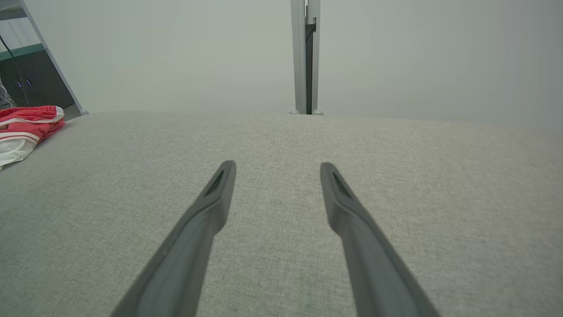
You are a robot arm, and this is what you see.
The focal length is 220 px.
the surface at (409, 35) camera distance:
532 mm
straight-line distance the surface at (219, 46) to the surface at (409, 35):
530 mm
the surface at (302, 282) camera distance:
154 mm
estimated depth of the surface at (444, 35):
513 mm
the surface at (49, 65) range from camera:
1541 mm
